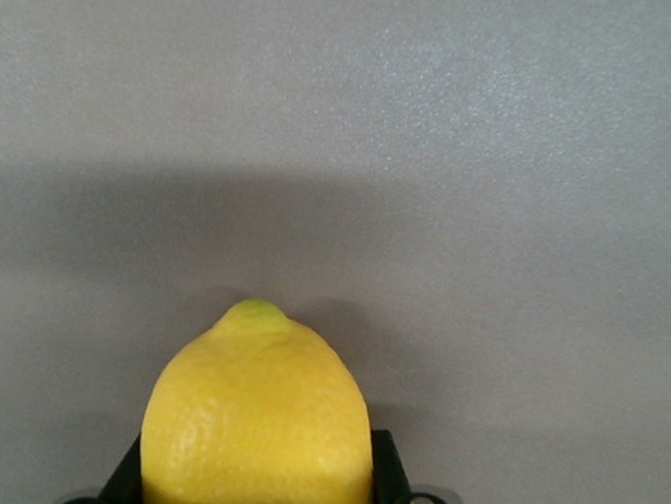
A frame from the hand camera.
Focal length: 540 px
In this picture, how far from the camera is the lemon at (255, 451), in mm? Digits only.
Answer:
120
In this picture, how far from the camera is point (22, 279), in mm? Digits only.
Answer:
166
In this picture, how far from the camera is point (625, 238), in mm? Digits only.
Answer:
164
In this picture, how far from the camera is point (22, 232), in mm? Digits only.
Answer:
163
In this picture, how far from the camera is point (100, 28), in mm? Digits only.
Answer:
152
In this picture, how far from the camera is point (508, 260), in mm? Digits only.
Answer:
165
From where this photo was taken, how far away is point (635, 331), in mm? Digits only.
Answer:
169
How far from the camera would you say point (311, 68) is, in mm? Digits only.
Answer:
155
